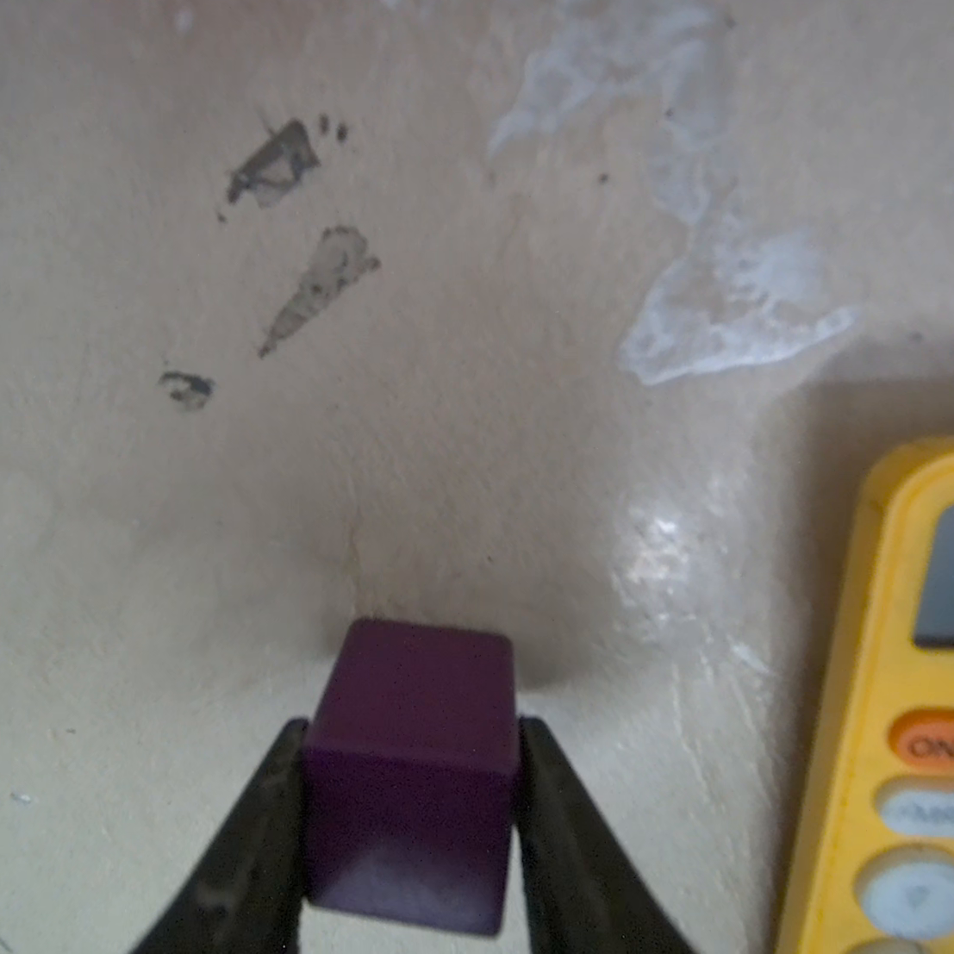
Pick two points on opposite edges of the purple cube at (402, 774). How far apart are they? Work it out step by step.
Real size ≈ 2.9 cm
Edge pixels: (302, 763), (515, 787)
Size in pixels = √((515 - 302)² + (787 - 763)²) = 214 px
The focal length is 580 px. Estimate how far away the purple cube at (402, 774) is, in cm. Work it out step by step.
Depth = focal length · real size / size in pixels = 580 · 2.9 / 214 = 7.9 cm
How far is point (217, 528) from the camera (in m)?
0.109
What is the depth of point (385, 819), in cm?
7.9
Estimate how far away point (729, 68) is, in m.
0.082
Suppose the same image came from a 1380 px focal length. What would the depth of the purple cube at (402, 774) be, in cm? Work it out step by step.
Depth = focal length · real size / size in pixels = 1380 · 2.9 / 214 = 18.7 cm
